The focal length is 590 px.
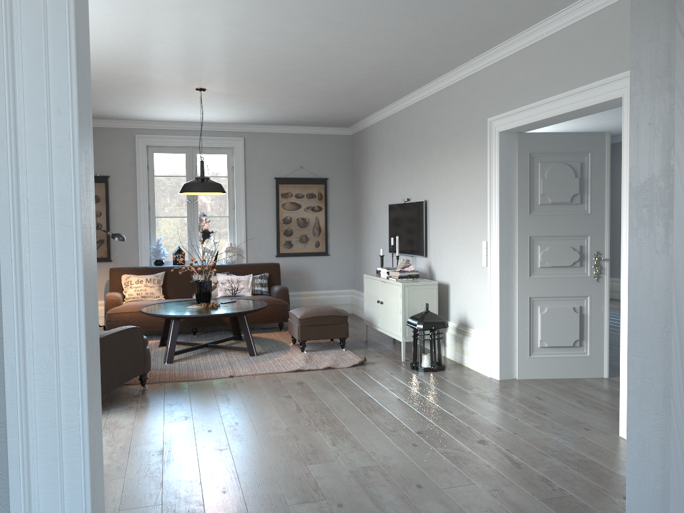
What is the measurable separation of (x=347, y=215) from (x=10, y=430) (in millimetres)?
7814

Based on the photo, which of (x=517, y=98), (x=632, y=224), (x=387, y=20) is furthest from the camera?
(x=517, y=98)

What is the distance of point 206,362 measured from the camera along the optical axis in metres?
5.72

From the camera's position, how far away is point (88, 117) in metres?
1.25

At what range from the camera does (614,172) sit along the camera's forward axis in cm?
1009

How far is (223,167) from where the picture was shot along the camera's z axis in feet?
27.3

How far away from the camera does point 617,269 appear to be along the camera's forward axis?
10.1 m

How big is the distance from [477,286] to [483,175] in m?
0.99

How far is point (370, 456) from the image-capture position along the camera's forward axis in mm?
3372

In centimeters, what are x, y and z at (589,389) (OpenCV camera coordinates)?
(195, 108, 468)

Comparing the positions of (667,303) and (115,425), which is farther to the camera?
(115,425)

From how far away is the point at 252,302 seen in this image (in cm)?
649

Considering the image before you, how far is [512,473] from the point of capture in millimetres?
3122

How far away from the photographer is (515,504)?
2.77 meters

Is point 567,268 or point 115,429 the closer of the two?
point 115,429

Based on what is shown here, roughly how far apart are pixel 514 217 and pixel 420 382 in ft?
5.21

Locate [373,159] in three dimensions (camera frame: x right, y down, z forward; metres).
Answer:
(0.41, -1.24, 7.90)

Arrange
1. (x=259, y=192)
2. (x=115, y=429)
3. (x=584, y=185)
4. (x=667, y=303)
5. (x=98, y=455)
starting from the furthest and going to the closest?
1. (x=259, y=192)
2. (x=584, y=185)
3. (x=115, y=429)
4. (x=667, y=303)
5. (x=98, y=455)

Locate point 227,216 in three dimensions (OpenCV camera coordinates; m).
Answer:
(-1.62, -0.52, 8.35)

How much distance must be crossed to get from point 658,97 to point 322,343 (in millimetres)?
5247

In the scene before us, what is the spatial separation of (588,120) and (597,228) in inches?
156

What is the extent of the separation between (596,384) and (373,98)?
3.77m

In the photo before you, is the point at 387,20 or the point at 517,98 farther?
the point at 517,98
